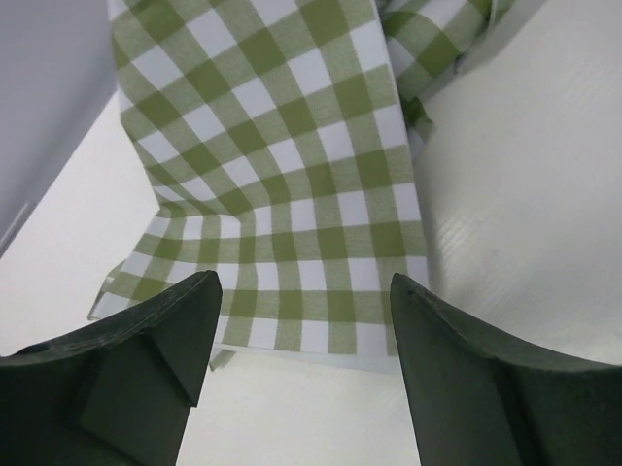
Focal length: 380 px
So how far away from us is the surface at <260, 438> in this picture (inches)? 14.3 inches
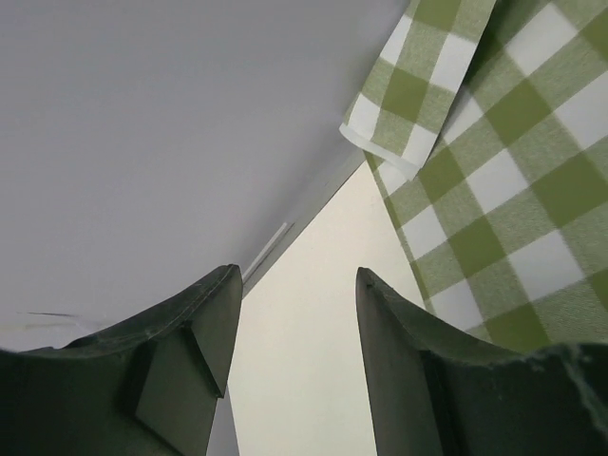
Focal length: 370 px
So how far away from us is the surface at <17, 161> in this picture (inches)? 9.0 inches
